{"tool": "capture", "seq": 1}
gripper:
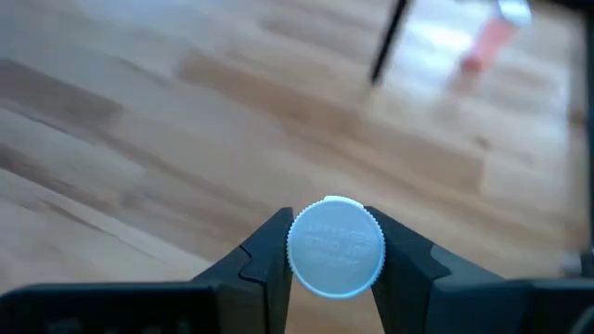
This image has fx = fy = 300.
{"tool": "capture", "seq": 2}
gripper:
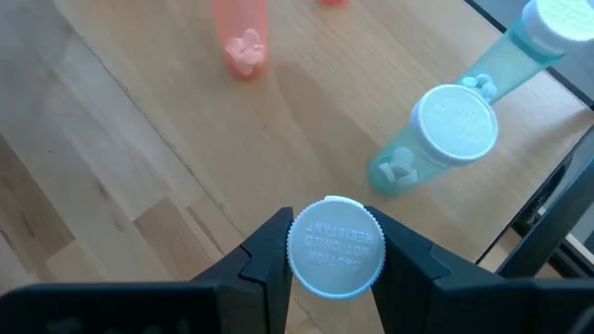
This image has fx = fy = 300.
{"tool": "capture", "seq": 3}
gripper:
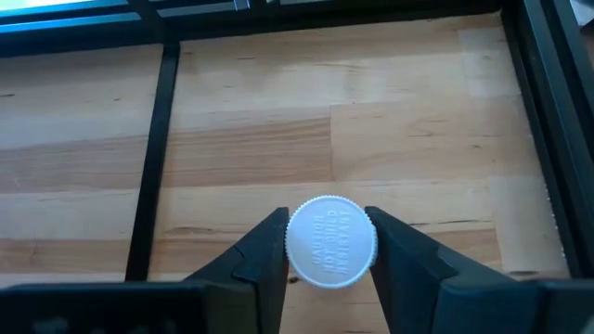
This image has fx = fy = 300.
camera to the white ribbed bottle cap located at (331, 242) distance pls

Relative to the camera, the white ribbed bottle cap located at (331, 242) sits at a depth of 0.084 metres.

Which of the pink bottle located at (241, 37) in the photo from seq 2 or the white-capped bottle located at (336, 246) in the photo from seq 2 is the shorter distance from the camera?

Of the white-capped bottle located at (336, 246) in the photo from seq 2 and the pink bottle located at (241, 37) in the photo from seq 2, the one nearer the lens is the white-capped bottle.

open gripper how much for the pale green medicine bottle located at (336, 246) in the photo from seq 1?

The physical width of the pale green medicine bottle located at (336, 246) in the photo from seq 1 comes out to 0.026 metres.

